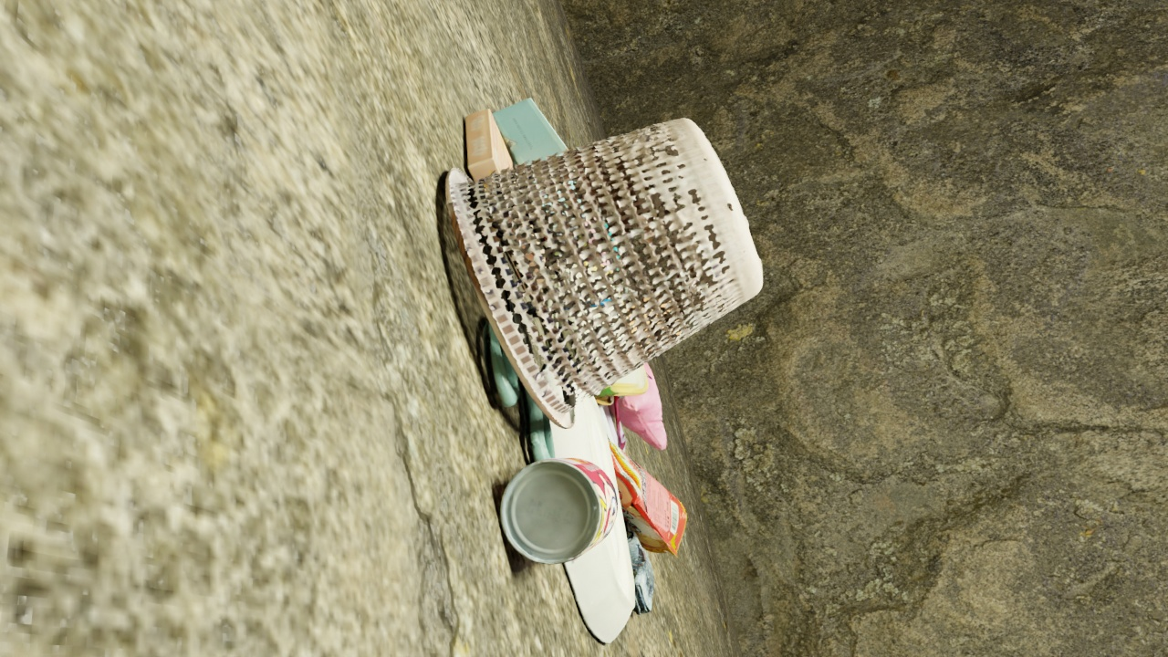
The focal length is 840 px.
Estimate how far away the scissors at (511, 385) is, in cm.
67.6
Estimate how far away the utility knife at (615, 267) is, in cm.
108.4
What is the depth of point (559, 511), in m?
0.536
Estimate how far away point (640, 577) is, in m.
0.913
